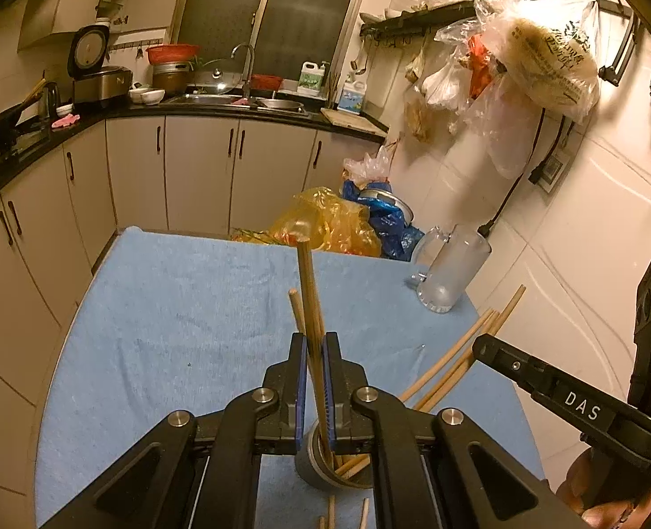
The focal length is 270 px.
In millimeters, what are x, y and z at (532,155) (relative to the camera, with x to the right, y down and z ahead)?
(487, -255, 465)

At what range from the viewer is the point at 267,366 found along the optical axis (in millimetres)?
308

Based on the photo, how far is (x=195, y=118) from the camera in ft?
3.313

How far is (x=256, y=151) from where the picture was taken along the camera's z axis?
1187 mm

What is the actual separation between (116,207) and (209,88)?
0.908 metres

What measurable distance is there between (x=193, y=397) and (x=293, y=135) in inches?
46.38

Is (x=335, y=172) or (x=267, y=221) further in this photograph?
(x=267, y=221)

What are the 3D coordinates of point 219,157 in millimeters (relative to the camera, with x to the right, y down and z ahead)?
(-504, -514, 1167)

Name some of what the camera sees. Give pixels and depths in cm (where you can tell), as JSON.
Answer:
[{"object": "metal holder", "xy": [312, 467]}, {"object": "blue cloth", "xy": [174, 311], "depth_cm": 32.3}]

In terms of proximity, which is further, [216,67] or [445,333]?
[216,67]

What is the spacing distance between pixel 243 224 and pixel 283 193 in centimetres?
29.0

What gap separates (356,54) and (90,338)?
180.1 cm

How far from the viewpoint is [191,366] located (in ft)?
0.906

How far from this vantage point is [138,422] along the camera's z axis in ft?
0.662

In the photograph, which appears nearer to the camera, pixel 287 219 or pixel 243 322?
pixel 243 322

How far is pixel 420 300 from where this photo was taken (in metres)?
0.483

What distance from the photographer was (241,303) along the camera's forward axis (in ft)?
1.210

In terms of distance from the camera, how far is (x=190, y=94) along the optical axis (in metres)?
1.253
